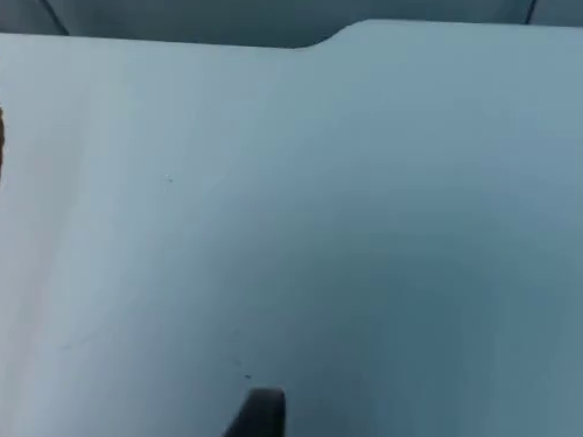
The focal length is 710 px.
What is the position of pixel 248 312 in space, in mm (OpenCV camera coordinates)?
(-29, 64, 475)

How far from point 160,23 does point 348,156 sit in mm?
227

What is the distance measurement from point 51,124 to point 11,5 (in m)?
0.15

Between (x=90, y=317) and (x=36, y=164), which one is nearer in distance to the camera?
(x=90, y=317)

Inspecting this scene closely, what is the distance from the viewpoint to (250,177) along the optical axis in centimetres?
51.8

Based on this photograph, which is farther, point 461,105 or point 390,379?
point 461,105

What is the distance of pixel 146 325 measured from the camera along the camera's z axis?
18.85 inches

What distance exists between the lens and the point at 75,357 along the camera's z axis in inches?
18.63

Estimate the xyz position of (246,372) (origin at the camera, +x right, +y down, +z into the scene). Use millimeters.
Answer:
(-29, 100, 459)

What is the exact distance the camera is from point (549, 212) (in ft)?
1.58

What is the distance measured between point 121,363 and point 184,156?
0.16 m

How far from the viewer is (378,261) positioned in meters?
0.48

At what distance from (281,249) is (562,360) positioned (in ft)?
0.65

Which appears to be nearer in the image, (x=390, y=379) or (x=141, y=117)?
(x=390, y=379)

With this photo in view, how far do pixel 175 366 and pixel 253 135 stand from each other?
0.586 feet

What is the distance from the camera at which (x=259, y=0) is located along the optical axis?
594 mm

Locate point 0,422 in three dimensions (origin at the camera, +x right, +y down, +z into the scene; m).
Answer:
(-0.186, 0.131, 0.459)

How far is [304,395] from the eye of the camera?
449 millimetres

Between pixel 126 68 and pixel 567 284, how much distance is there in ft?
1.20

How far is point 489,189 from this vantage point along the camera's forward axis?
0.49 m

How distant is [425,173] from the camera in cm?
50.5
